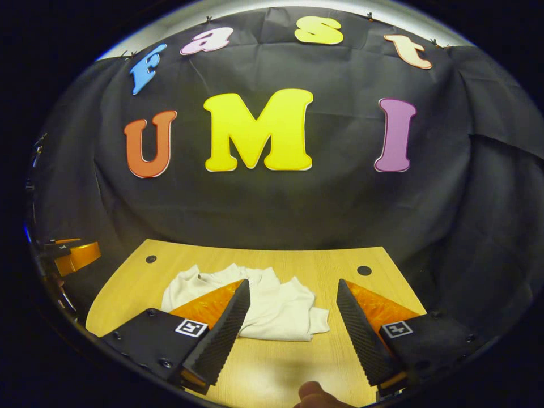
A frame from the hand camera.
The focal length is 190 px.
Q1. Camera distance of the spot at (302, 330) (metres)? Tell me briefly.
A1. Close to 0.363 metres.

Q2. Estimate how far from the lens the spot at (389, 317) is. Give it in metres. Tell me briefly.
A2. Depth: 0.066 metres.

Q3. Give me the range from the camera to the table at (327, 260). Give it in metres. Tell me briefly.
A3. Estimated at 0.710 metres.

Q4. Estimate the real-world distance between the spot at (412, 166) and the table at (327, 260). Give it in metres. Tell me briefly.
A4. Looks like 0.615 metres.

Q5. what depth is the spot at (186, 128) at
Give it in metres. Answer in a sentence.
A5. Its depth is about 0.686 metres.

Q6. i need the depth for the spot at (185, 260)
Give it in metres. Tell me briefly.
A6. Around 0.732 metres.

